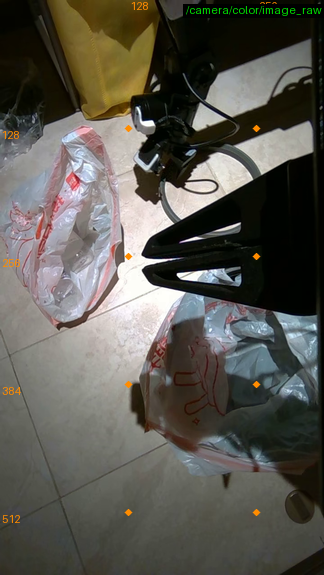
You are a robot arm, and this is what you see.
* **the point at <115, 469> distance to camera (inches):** 23.8
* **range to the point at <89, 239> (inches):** 23.4
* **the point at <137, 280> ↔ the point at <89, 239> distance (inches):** 5.8
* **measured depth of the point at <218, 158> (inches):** 29.3
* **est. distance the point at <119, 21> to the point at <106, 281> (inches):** 21.4
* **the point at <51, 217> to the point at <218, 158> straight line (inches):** 17.9
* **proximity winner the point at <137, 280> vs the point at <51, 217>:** point at <51, 217>
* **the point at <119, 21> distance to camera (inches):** 23.6
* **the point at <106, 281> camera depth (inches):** 24.6
